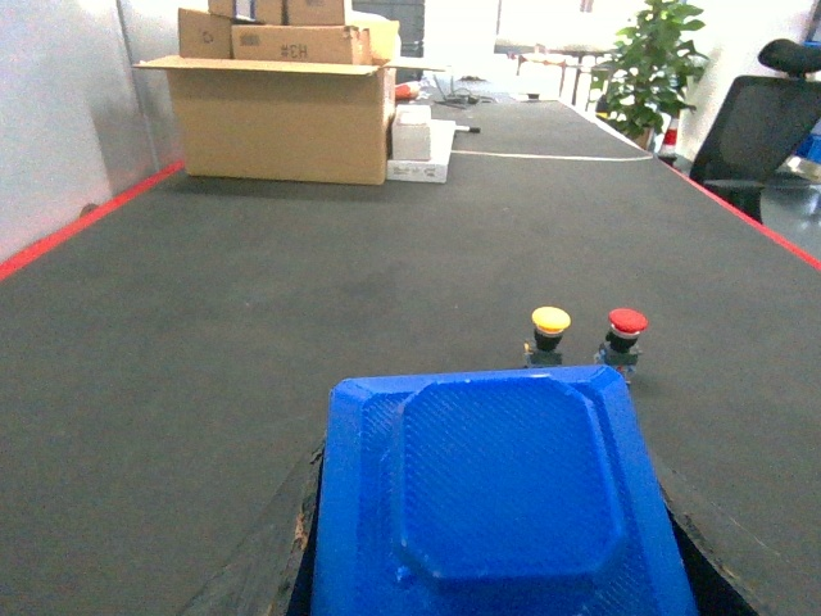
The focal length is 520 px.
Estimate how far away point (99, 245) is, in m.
0.85
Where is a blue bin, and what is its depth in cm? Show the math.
Position in the image: (494, 499)
Opposite edges: (320, 489), (660, 489)
Size in pixels = 660 - 320 = 340 px
Actual size ≈ 4.7 cm
Distance from the camera = focal length × actual size / size in pixels = 520 × 4.7 / 340 = 7.2 cm
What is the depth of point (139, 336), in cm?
62.3
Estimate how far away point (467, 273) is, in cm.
80.3
